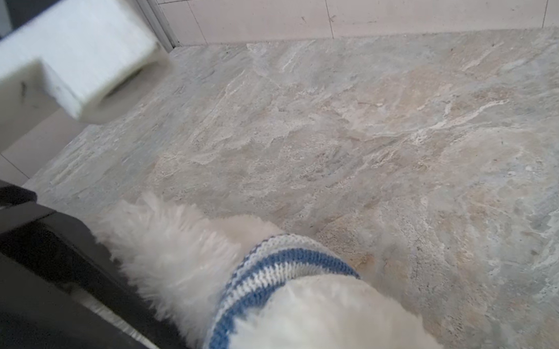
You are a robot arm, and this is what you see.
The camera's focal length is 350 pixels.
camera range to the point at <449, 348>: 222 millimetres
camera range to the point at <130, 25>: 106 millimetres
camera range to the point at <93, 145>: 620 millimetres
